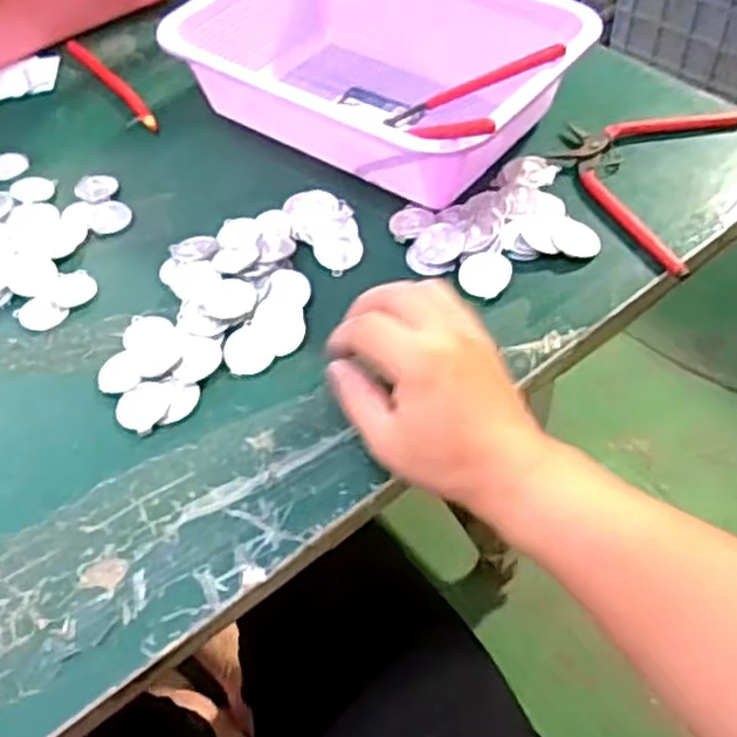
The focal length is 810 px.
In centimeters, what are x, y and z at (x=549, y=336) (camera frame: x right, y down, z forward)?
(10.1, -1.8, 45.7)

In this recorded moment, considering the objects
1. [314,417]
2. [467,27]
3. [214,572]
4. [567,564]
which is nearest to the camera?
[567,564]

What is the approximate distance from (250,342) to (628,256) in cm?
23.1

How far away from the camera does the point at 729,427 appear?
118.8 cm

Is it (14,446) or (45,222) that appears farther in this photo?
(45,222)

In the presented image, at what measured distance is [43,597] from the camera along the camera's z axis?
14.76 inches

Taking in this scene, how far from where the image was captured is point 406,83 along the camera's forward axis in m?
0.615

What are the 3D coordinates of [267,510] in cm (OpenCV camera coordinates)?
(-5.0, 6.9, 39.8)

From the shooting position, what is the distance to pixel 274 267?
19.14 inches

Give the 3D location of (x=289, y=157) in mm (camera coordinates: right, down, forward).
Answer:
(-56, -149, 565)

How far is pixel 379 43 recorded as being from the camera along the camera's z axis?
0.646 metres

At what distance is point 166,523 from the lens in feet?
1.291

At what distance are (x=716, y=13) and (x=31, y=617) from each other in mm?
1680

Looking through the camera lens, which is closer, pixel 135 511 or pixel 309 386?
pixel 135 511

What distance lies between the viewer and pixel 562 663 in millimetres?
504

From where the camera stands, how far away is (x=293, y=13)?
0.629 meters

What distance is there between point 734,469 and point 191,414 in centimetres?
100.0

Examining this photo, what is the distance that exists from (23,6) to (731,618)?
65.0cm

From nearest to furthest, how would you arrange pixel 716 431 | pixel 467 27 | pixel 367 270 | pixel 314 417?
pixel 314 417 < pixel 367 270 < pixel 467 27 < pixel 716 431

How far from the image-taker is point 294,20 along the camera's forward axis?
633 millimetres

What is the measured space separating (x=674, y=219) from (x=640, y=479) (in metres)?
0.804

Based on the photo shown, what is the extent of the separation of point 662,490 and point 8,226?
1.020 meters

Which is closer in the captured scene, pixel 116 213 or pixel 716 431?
pixel 116 213
